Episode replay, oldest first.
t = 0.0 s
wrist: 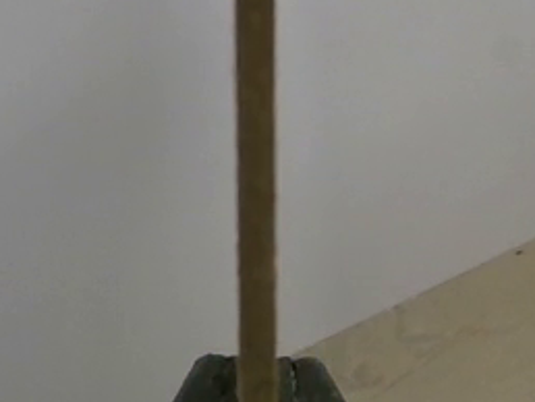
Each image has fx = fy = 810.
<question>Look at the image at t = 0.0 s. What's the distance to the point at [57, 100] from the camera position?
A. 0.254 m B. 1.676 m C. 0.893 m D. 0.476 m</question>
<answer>D</answer>
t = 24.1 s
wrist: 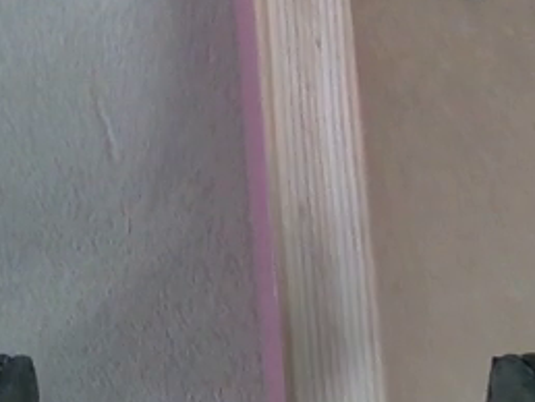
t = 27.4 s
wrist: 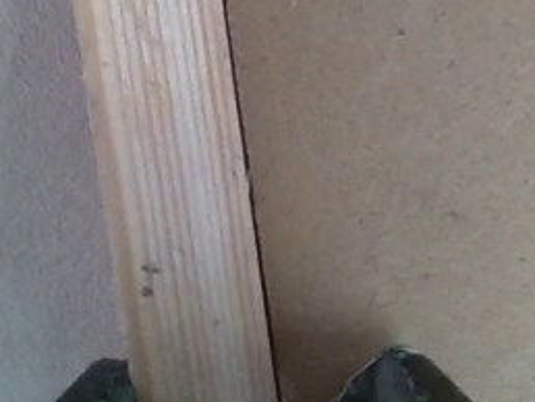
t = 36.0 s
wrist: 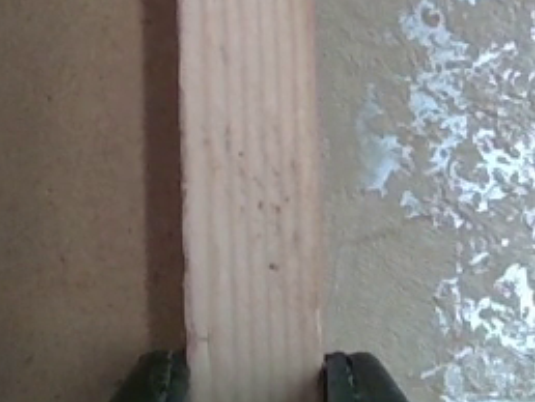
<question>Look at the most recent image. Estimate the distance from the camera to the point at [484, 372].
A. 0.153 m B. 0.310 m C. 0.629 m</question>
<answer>A</answer>
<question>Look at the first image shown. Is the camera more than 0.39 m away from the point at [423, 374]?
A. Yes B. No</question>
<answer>A</answer>
